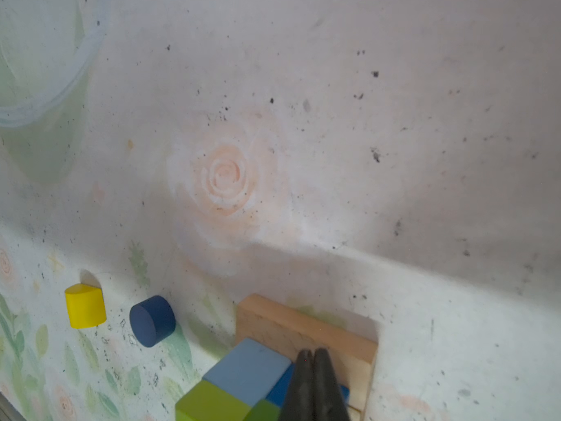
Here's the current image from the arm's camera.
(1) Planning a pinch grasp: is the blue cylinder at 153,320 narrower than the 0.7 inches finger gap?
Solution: No
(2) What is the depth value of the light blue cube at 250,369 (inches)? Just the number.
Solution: 5.1
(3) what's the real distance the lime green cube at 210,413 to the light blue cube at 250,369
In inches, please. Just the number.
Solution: 1.0
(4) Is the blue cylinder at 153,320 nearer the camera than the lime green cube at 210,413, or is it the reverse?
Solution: lime green cube
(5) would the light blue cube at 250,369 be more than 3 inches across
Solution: No
